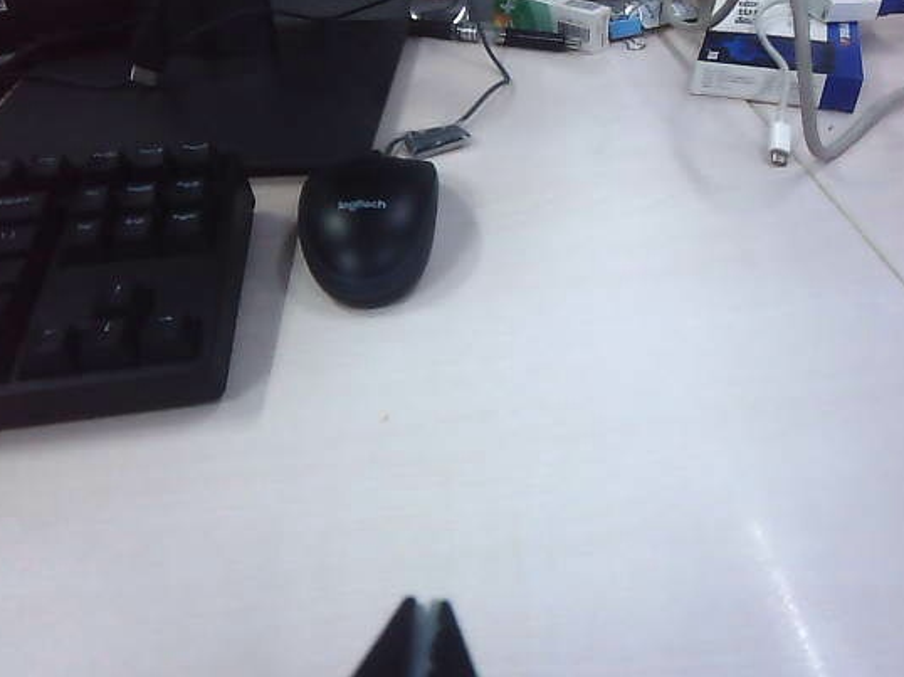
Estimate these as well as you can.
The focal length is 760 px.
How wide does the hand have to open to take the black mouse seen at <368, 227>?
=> ~59 mm.
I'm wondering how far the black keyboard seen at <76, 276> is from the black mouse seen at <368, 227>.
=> ~114 mm.
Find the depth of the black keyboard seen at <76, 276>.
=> ~298 mm.
